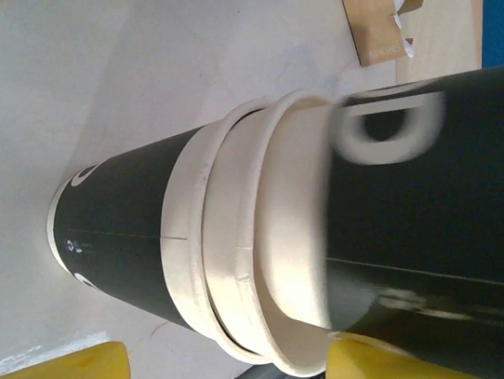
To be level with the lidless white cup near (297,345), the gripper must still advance 8 millimetres.
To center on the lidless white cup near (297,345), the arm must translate right.
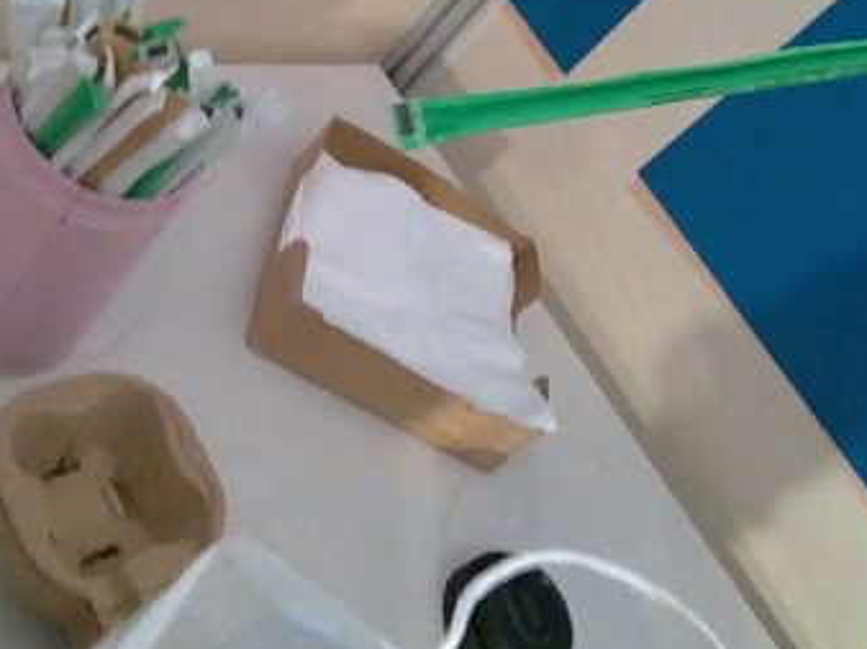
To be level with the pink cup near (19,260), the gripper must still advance 348 millimetres.
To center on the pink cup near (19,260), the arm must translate left.
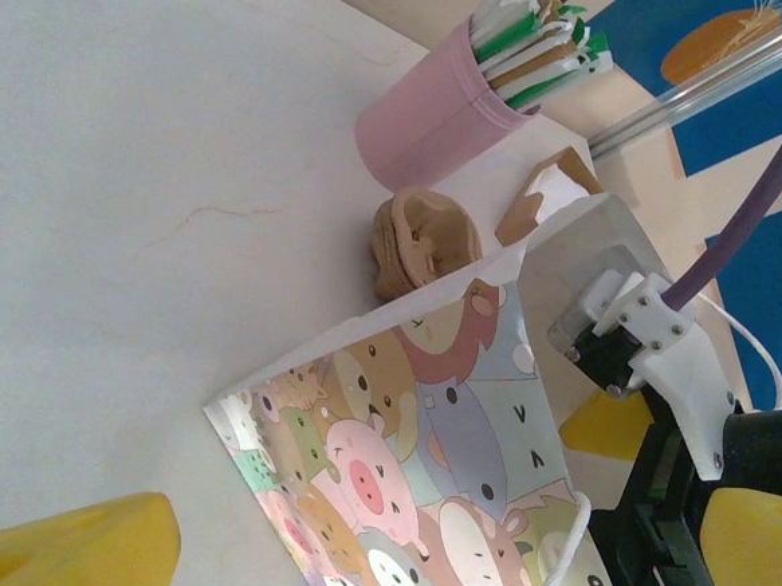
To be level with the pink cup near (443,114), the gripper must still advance 424 millimetres.
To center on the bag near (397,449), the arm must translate left.
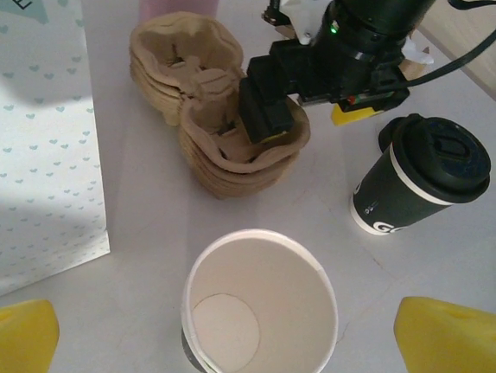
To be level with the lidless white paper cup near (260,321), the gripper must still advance 135 millimetres.
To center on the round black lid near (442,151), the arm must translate right.
